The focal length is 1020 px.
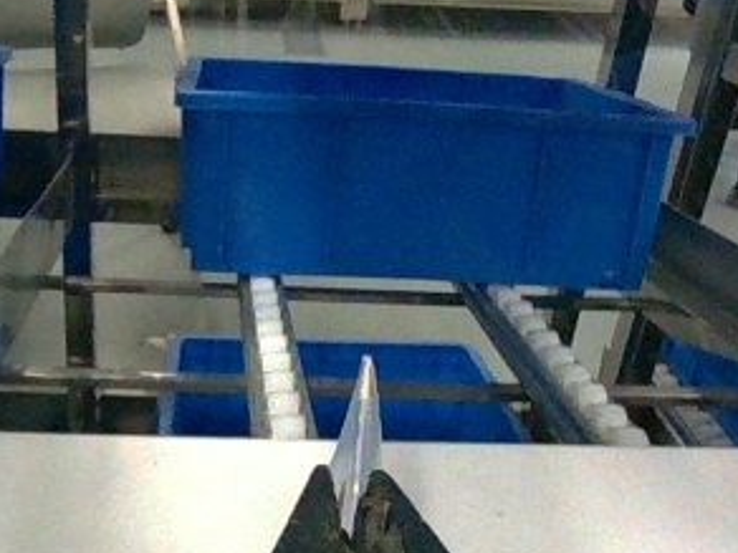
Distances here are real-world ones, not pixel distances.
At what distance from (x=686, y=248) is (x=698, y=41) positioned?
0.266 metres

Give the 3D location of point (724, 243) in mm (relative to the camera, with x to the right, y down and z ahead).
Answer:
(329, -31, 989)

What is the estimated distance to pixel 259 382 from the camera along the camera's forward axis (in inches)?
28.76

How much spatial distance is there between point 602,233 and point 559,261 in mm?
46

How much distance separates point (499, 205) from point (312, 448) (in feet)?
1.491

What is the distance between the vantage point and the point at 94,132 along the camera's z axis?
115.7 centimetres

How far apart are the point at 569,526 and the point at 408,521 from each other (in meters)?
0.436

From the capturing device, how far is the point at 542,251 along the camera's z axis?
37.71 inches

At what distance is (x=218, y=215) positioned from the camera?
892 millimetres

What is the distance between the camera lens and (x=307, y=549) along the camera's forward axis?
0.084 m

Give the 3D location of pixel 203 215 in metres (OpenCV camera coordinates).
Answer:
(-0.147, -0.054, 0.892)

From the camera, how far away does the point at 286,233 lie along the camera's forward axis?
90.8 cm

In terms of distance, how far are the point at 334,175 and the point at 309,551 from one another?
0.817 metres

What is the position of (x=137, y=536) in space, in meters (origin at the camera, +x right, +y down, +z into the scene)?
(-0.106, 0.119, 0.456)

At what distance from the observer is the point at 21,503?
1.517ft

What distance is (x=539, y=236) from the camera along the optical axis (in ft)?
3.121

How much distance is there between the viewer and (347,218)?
912 millimetres
